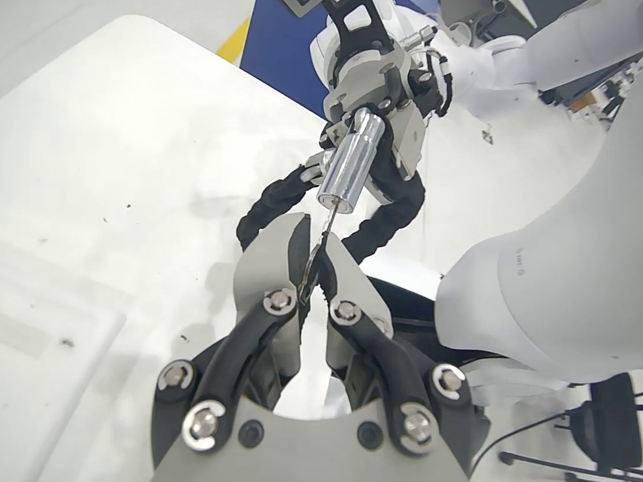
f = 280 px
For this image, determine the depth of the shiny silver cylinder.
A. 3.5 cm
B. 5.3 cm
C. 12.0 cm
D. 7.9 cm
C
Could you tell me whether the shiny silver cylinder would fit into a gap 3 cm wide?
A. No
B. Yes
B
